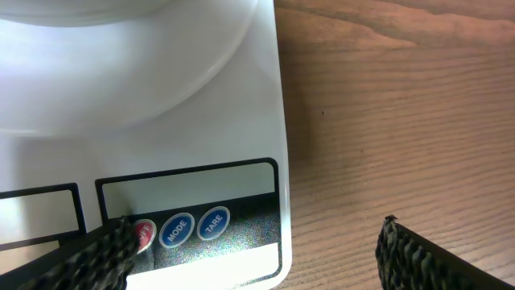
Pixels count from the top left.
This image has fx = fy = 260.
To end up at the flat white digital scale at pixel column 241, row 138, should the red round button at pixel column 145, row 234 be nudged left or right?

right

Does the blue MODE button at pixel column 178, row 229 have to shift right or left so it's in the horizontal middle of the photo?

right

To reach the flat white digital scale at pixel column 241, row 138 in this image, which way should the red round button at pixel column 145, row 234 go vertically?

up

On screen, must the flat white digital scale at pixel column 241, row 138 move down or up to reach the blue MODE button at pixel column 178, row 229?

down

